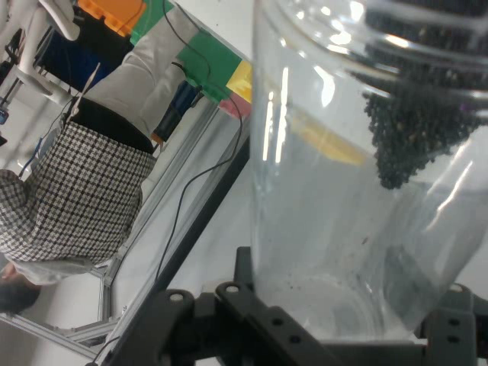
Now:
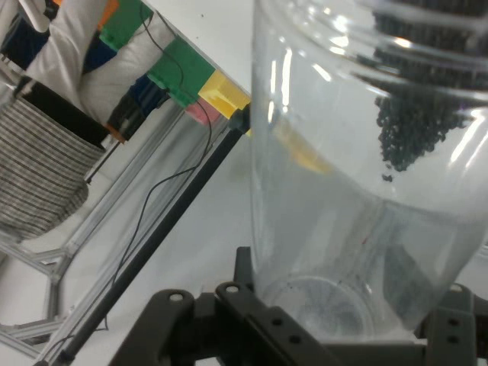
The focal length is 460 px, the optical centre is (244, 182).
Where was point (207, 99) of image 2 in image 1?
[235, 90]
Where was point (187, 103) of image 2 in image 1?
[220, 98]
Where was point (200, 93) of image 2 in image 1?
[228, 85]
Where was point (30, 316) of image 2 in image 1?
[87, 318]
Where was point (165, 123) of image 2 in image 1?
[201, 121]
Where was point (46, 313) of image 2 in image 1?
[101, 315]
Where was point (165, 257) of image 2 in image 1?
[210, 254]
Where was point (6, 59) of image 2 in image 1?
[43, 71]
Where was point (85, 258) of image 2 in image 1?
[134, 260]
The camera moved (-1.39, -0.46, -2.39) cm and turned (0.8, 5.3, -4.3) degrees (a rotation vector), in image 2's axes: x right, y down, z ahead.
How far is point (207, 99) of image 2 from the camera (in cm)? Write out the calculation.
In image 1: (235, 90)
Lens distortion: small
Without the rotation = (235, 90) rotated by (-0.8, -5.3, 4.3) degrees = (199, 94)
Parallax in x = 199 - 207 = -8 px, too small to triangulate
Depth ~ 96.3 cm
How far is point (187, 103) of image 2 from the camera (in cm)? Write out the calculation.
In image 1: (220, 98)
Lens distortion: small
Without the rotation = (220, 98) rotated by (-0.8, -5.3, 4.3) degrees = (183, 101)
Parallax in x = 183 - 187 = -4 px, too small to triangulate
Depth ~ 211.0 cm
